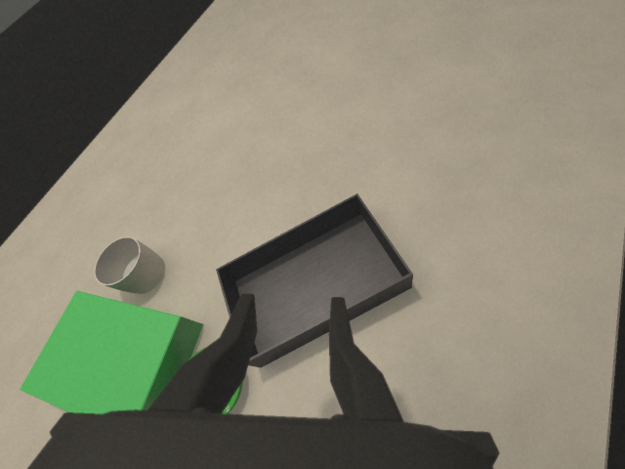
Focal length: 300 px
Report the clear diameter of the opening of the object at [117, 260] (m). 0.045
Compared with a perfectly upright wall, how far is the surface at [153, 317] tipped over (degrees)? 90
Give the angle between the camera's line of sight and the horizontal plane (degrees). 59
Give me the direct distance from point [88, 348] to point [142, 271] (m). 0.071
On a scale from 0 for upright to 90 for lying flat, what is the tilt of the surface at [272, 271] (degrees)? 90
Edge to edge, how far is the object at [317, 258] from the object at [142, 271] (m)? 0.077
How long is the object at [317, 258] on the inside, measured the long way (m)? 0.128
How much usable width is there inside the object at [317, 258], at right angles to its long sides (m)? 0.076
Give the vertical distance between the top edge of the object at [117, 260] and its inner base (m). 0.029
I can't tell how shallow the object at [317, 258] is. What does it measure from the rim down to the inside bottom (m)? 0.030
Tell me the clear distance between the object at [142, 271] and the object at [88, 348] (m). 0.009
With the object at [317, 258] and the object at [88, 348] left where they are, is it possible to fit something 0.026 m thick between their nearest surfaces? yes
